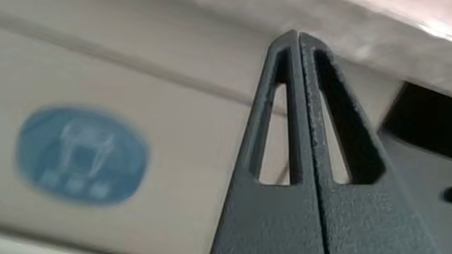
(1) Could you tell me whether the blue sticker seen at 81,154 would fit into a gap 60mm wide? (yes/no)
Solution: No.
